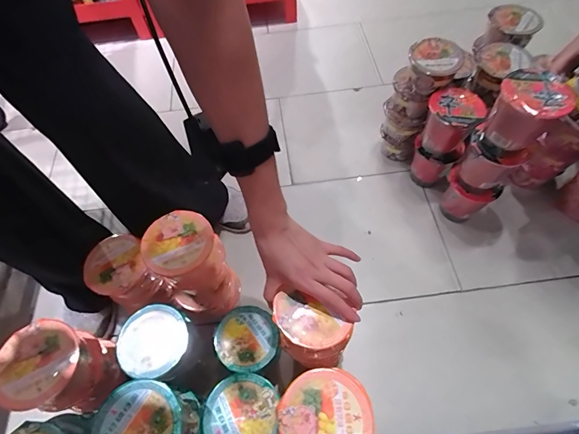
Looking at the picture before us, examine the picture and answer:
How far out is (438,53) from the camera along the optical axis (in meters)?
0.660

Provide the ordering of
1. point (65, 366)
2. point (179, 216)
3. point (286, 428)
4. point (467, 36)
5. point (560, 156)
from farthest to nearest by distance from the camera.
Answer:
point (467, 36), point (560, 156), point (179, 216), point (65, 366), point (286, 428)

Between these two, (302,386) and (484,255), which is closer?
(302,386)

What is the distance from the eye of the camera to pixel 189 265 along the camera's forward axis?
0.468 m

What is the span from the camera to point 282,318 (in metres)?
0.415

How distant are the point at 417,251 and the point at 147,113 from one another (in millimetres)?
574

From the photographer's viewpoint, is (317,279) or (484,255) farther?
(484,255)

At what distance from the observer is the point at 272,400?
44.1 centimetres

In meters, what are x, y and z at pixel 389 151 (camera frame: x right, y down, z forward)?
(0.239, -0.159, 0.846)

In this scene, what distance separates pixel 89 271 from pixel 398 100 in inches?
26.33

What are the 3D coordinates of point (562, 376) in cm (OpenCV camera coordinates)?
(47.9, 28.1, 62.0)

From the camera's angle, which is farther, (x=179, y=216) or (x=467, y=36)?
(x=467, y=36)

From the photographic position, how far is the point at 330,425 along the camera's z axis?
14.51 inches

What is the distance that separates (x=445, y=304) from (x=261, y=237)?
1.560 ft

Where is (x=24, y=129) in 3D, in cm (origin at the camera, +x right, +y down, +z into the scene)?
(-76.4, -25.2, 99.7)

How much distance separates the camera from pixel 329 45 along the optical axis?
1.118m

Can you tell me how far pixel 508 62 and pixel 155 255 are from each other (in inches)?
27.15

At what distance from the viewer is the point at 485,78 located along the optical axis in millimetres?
657

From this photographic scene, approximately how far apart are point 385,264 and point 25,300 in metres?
0.767

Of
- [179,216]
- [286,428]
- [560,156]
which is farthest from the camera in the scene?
[560,156]

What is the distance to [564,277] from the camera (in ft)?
2.297

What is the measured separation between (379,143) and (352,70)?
32.4 cm

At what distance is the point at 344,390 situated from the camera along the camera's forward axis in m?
0.385
